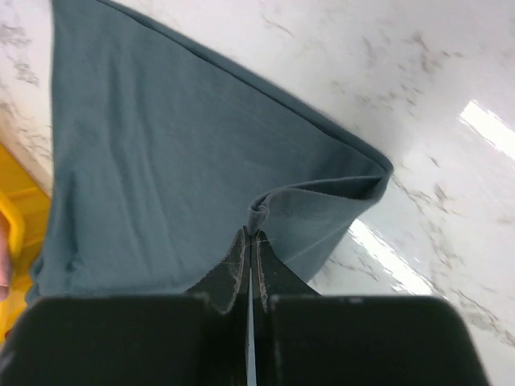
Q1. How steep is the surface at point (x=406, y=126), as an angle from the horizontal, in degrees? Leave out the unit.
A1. 0

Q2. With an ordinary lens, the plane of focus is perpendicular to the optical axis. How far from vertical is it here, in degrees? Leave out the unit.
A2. 57

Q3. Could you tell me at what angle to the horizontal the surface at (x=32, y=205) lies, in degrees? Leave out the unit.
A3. 79

